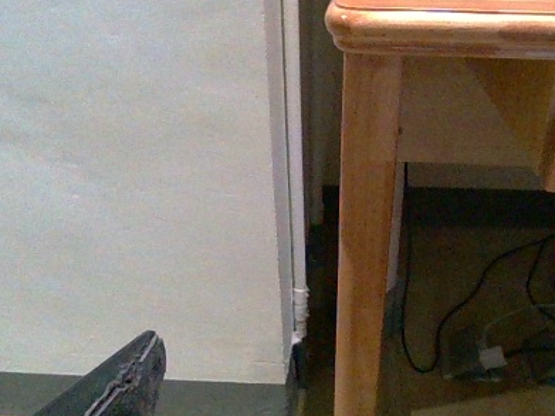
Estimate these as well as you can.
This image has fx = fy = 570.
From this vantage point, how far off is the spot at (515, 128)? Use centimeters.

Close to 41.6 cm.

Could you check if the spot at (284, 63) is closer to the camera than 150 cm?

yes

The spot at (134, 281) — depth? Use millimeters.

Estimated at 855 mm.

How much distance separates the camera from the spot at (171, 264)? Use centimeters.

Roughly 83.4 cm from the viewpoint.

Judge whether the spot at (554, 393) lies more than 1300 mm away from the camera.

no

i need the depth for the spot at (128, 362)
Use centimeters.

8.9 cm or so.

